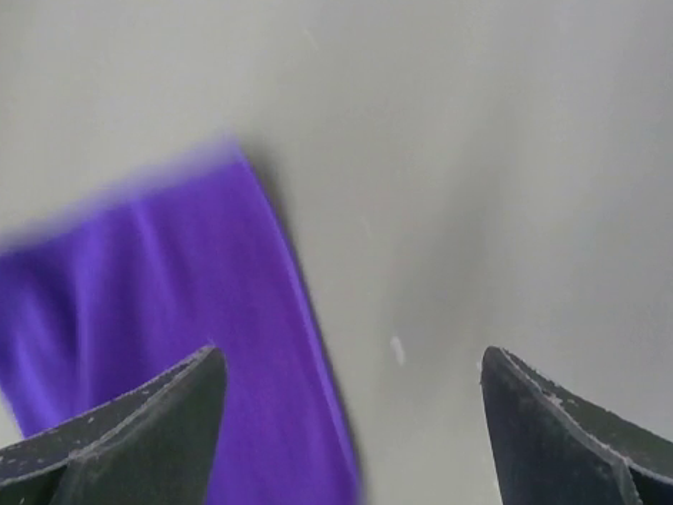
- Who's farther from the camera here, the surface at (555, 447) or the surface at (645, 0)?
- It's the surface at (645, 0).
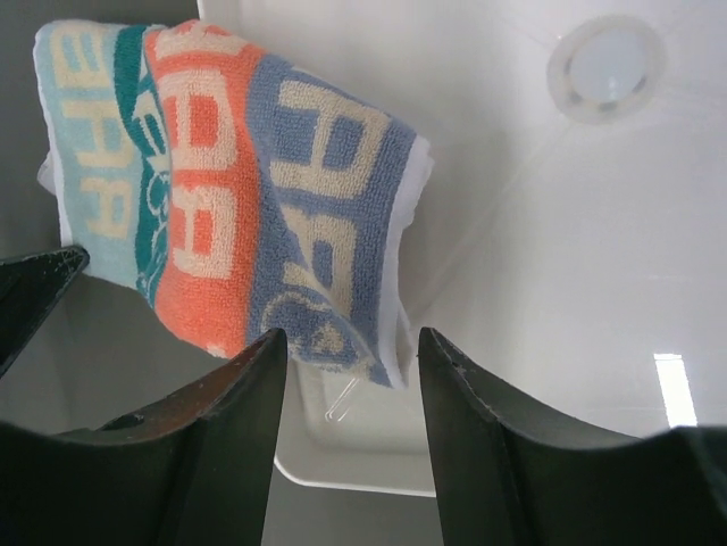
- Who's farther from the camera here, the surface at (333, 25) or the surface at (272, 350)?
- It's the surface at (333, 25).
